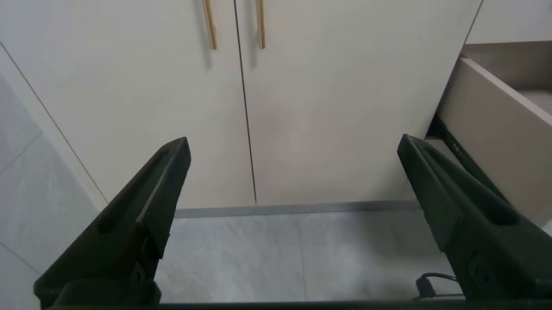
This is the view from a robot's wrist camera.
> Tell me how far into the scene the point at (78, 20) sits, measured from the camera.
433 mm
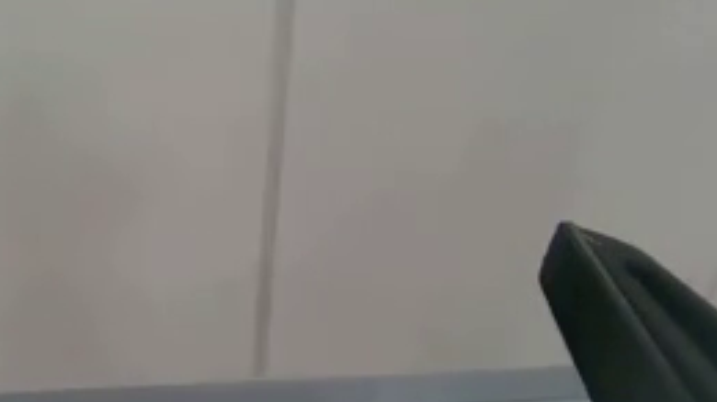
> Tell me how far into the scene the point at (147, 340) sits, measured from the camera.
745 mm
